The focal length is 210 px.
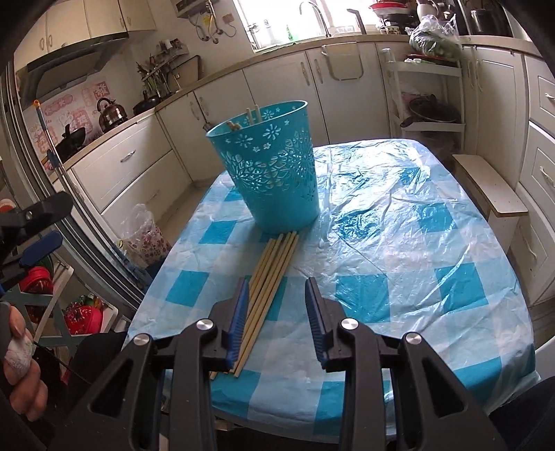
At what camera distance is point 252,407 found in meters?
0.134

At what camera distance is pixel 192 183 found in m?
1.642

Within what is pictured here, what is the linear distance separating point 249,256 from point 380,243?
0.170 meters

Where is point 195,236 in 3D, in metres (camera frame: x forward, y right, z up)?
(0.354, -0.142, -0.006)

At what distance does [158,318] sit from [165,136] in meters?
1.539

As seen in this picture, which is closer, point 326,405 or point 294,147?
point 326,405

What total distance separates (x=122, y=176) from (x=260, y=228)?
3.993 ft

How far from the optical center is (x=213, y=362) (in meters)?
0.065

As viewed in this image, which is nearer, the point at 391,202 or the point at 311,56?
the point at 391,202

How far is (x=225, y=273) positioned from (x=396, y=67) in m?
0.949

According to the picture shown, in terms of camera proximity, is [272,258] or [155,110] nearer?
[272,258]

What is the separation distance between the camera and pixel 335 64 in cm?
73.1

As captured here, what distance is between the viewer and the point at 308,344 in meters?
0.172

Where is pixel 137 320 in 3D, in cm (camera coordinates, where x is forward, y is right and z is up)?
(23.9, -20.0, -12.5)

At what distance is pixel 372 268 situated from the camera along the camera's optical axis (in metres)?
0.214

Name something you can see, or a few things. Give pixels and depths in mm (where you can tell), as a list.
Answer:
- turquoise perforated basket (271, 173): 230 mm
- white stool (492, 187)

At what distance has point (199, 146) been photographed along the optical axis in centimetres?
137.9

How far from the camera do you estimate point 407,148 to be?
1.246 ft
